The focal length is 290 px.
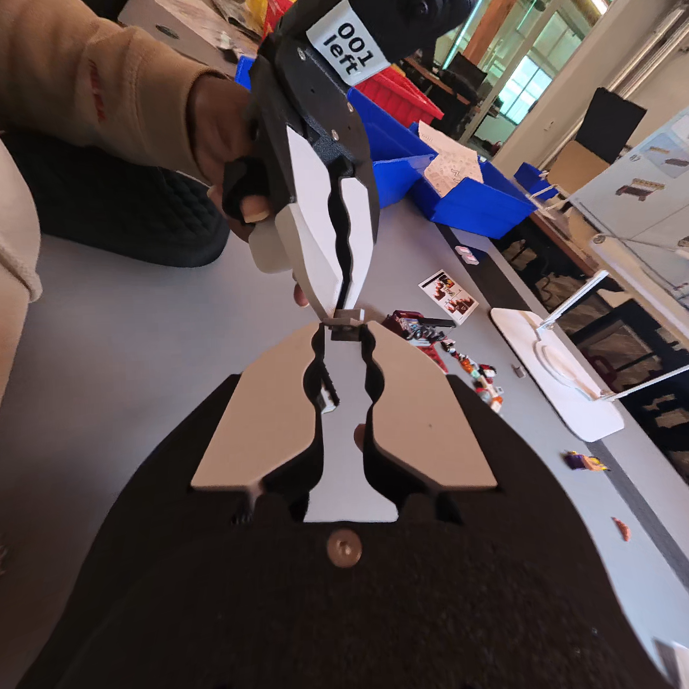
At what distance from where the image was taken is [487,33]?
3.29 meters

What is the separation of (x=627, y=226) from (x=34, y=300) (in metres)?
0.58

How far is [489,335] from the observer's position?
0.43 metres

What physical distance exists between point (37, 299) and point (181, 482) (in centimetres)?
21.7

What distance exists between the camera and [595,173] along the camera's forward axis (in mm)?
1582

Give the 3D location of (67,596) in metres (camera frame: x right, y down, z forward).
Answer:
(-0.121, 0.110, 0.126)

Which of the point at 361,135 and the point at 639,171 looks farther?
the point at 639,171

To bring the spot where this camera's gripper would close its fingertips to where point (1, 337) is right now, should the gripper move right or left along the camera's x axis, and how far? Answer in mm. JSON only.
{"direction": "left", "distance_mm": 185}

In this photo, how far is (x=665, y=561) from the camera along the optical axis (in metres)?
0.30

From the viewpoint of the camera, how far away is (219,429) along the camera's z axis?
0.08 m

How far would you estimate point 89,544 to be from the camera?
13.8 centimetres

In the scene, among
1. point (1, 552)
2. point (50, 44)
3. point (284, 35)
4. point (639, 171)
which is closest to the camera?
point (1, 552)

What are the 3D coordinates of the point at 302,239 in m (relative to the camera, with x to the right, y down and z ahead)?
(-0.019, -0.048, 0.132)

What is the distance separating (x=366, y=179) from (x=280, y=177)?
0.246ft

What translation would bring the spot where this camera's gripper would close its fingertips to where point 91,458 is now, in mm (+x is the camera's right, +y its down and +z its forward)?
(-137, 70, 12)

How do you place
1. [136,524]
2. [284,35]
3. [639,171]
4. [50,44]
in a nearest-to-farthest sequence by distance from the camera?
[136,524] < [284,35] < [50,44] < [639,171]

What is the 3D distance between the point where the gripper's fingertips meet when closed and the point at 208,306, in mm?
155

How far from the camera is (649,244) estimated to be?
13.13 inches

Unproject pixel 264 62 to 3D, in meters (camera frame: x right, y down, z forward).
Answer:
(-0.038, -0.132, 0.136)

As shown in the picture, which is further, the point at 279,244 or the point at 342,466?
the point at 342,466

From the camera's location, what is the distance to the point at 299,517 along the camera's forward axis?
7.18 inches

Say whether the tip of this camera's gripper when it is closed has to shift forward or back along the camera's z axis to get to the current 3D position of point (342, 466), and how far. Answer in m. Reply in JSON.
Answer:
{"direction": "forward", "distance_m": 0.070}

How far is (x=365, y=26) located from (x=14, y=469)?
27.8cm

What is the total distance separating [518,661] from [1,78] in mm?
388

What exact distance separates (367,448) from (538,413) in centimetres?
38.0

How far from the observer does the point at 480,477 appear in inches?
2.54

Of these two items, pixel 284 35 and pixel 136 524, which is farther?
pixel 284 35
